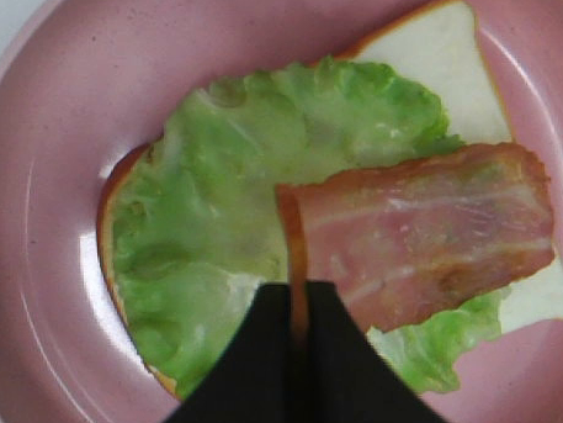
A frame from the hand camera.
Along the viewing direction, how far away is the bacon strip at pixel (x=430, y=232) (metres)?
0.163

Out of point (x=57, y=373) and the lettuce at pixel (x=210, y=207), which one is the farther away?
point (x=57, y=373)

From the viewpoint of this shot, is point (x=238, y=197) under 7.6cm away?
no

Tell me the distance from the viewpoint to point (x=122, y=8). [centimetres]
17.3

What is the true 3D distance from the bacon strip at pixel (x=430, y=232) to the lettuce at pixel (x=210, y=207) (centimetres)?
6.0

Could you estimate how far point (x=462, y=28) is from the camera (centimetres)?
17.7

